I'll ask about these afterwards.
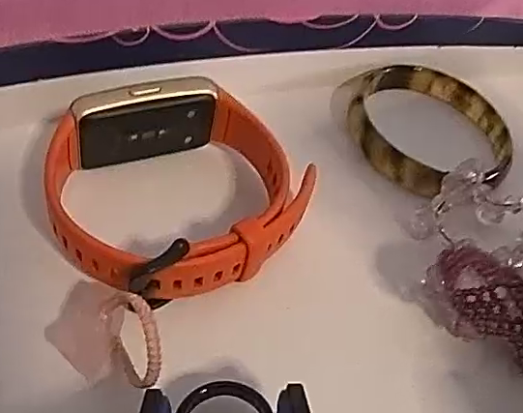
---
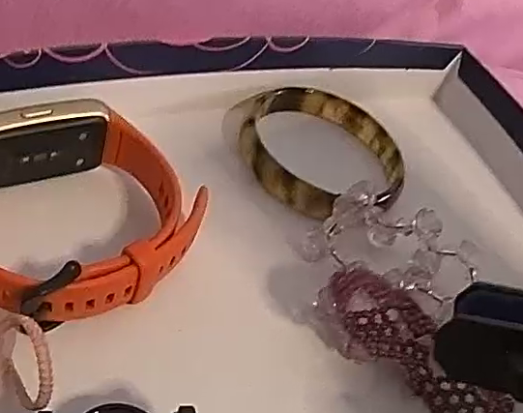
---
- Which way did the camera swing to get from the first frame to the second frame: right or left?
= right
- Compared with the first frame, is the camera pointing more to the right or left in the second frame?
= right
